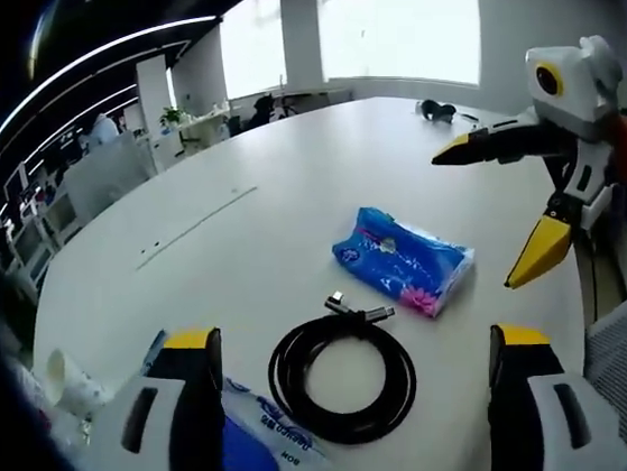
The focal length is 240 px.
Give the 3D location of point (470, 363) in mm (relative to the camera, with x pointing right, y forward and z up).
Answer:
(124, 143, -109)

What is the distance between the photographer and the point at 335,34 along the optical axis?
1956 mm

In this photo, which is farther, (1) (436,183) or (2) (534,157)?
(2) (534,157)

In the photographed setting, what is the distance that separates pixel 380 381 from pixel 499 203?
13.52 inches

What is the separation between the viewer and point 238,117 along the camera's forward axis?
7.682 feet

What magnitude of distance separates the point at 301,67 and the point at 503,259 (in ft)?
10.264

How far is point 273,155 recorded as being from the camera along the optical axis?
24.52 inches

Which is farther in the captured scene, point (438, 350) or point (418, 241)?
point (418, 241)

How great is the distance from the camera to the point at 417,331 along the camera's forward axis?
18.2 cm

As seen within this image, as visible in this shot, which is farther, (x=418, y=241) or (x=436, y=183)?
(x=436, y=183)

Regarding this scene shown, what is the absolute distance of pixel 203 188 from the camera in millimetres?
521

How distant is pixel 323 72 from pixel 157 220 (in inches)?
105.92

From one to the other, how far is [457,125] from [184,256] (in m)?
0.979

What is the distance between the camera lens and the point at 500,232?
0.252 meters

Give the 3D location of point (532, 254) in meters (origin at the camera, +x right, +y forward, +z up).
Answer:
(0.114, 0.085, -0.011)

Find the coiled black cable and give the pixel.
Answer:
(343, 376)

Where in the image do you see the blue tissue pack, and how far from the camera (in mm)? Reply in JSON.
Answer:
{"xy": [402, 258], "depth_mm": 234}

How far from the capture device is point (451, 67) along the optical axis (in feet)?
4.827

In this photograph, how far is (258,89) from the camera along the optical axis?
3.141m
